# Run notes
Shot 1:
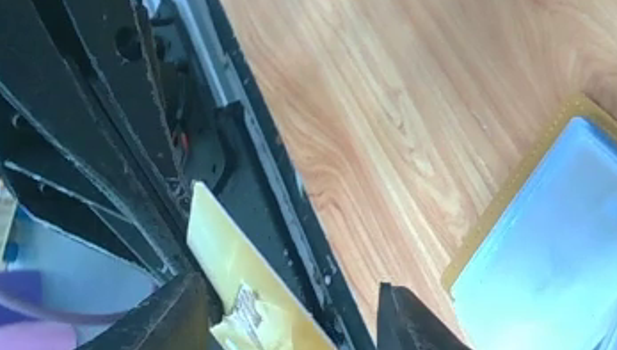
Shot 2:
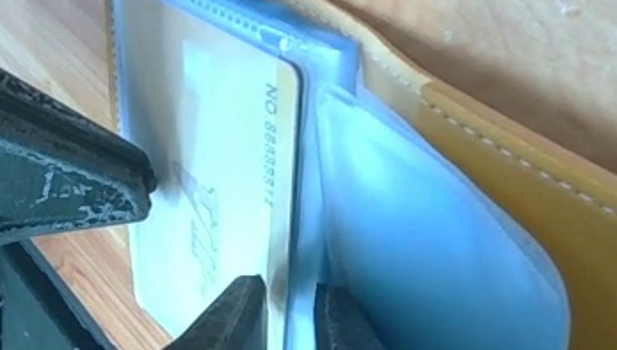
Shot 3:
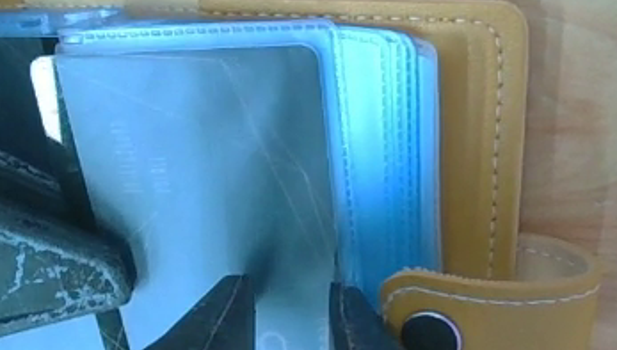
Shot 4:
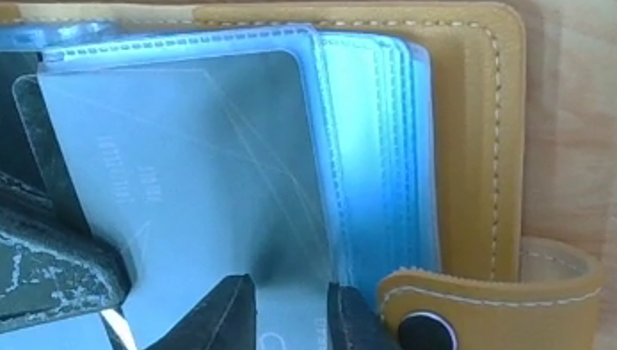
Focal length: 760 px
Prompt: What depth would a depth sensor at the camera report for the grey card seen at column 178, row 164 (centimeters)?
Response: ~14.5cm

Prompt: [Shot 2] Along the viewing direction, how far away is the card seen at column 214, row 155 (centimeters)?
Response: ~14.9cm

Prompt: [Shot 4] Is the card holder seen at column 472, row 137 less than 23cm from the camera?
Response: yes

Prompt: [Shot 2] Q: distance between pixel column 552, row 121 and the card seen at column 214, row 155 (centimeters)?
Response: ~6.9cm

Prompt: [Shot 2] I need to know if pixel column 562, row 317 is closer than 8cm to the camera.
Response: no

